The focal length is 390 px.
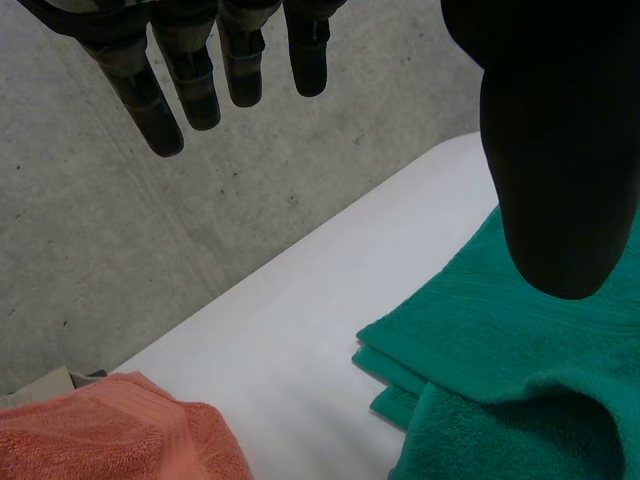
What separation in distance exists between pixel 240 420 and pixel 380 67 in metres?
0.779

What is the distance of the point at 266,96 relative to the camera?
0.721 meters

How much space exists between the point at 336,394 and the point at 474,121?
0.933 m

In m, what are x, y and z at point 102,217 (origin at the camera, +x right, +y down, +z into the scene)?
(-0.331, -0.039, 0.591)

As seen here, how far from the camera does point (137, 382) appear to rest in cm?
37.2

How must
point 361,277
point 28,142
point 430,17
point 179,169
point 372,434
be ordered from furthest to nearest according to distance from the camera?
point 430,17, point 179,169, point 28,142, point 361,277, point 372,434

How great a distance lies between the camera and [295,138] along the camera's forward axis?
75.6cm

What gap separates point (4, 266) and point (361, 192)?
621 millimetres

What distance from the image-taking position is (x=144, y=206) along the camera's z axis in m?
0.621

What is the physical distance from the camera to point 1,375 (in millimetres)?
533

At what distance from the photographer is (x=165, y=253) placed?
0.640m

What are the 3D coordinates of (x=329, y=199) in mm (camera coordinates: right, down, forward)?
(17, -89, 801)

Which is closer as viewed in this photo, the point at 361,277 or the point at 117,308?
the point at 361,277

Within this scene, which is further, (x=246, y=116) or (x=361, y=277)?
(x=246, y=116)

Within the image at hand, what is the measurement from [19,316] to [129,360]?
160mm

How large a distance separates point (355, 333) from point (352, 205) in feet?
1.548

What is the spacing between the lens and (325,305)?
44.7 centimetres

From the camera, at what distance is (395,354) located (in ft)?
0.963

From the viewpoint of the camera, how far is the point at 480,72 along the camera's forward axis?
3.394 ft

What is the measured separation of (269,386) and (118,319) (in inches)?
14.49

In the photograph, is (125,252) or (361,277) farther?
(125,252)

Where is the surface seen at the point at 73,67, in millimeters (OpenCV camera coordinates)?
(-360, -256, 566)

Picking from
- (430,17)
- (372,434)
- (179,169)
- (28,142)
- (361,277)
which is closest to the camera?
(372,434)
